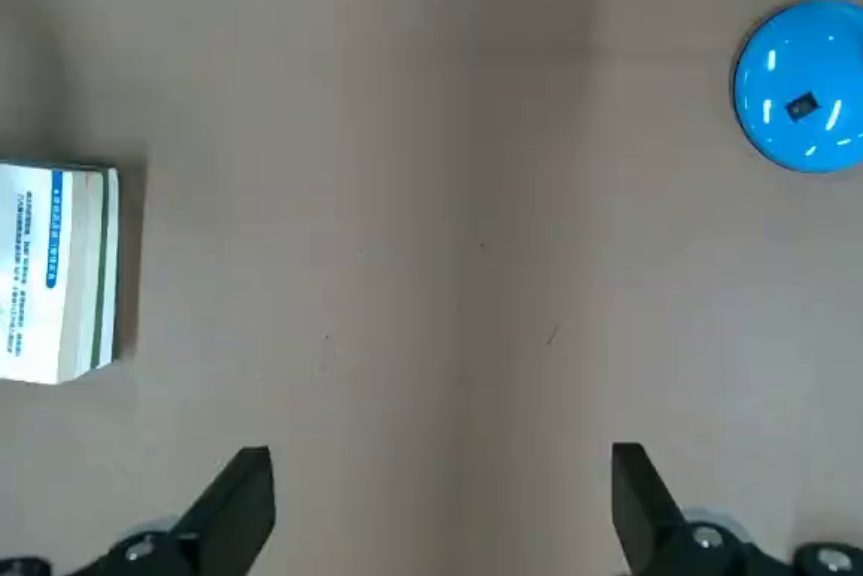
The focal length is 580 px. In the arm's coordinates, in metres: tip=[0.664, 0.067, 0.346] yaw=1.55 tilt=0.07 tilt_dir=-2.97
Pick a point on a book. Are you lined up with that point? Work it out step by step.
Book: pixel (57, 209)
Where the gripper would land: (476, 292)
Gap right in the image ≈ -0.323 m
Gap up in the image ≈ 0.071 m
Image right, in the arm's axes = (cos(yaw), sin(yaw)) = (cos(1.55), sin(1.55)) = (0.021, 1.000)
Image up, in the arm's axes = (-sin(yaw), cos(yaw)) = (-1.000, 0.021)
Move = gap right · image right + gap up · image up = -0.323 · (0.021, 1.000) + 0.071 · (-1.000, 0.021) = (-0.078, -0.322) m
New position = tip + move = (0.664, 0.067) + (-0.078, -0.322) = (0.586, -0.255) m
Distance to move = √((-0.078)² + (-0.322)²) = 0.331 m
Lined up (within 0.02 m)? 0.331 ≥ 0.02, so no
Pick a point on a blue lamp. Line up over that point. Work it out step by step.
Blue lamp: pixel (820, 94)
Where the gripper would land: (476, 292)
Gap right in the image ≈ 0.276 m
Gap up in the image ≈ 0.159 m
Image right, in the arm's axes = (cos(yaw), sin(yaw)) = (cos(1.55), sin(1.55)) = (0.021, 1.000)
Image up, in the arm's axes = (-sin(yaw), cos(yaw)) = (-1.000, 0.021)
Move = gap right · image right + gap up · image up = 0.276 · (0.021, 1.000) + 0.159 · (-1.000, 0.021) = (-0.153, 0.279) m
New position = tip + move = (0.664, 0.067) + (-0.153, 0.279) = (0.511, 0.346) m
Distance to move = √((-0.153)² + 0.279²) = 0.318 m
Already lined up (within 0.02 m)? 0.318 ≥ 0.02, so no
